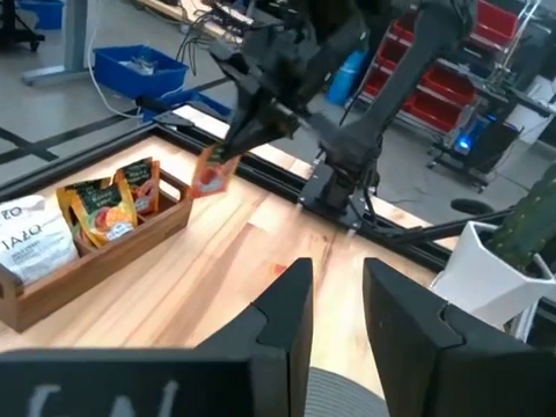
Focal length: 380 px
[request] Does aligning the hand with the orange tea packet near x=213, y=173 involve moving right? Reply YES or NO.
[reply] NO
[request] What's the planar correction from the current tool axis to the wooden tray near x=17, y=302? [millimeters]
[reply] The gripper should go 262 millimeters to the left and 130 millimeters down.
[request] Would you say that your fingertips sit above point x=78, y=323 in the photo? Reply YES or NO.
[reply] YES.
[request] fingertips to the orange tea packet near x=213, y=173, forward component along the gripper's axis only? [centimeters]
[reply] About 33.3 centimeters, forward only.
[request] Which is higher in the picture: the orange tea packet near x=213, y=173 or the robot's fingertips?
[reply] In the picture, the orange tea packet near x=213, y=173 appears higher than the robot's fingertips.
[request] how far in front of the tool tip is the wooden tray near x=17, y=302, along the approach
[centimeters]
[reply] Approx. 18.1 centimeters.
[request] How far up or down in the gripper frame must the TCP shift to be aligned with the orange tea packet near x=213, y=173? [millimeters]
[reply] Go 52 millimeters down.
